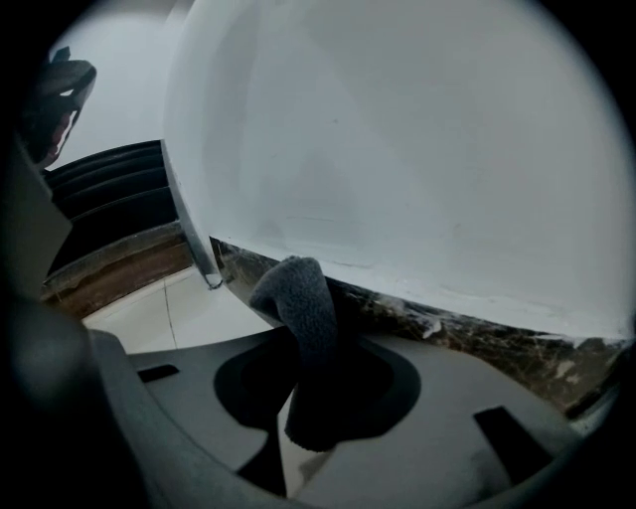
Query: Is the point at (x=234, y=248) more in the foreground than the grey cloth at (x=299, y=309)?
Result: No
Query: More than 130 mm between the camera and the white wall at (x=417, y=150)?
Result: No
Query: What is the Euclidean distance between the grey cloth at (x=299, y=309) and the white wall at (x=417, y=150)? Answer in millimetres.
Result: 111 mm
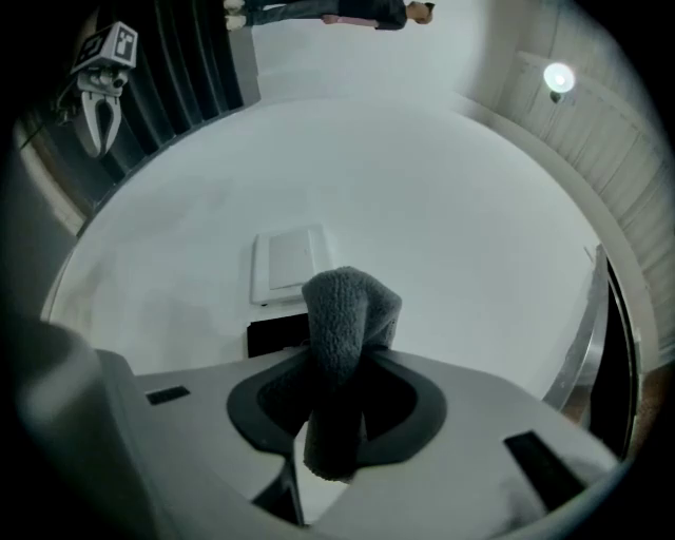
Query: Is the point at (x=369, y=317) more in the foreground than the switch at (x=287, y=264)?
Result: Yes
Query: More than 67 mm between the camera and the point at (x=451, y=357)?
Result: Yes
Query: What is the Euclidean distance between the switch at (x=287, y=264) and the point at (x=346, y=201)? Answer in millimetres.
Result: 116 mm
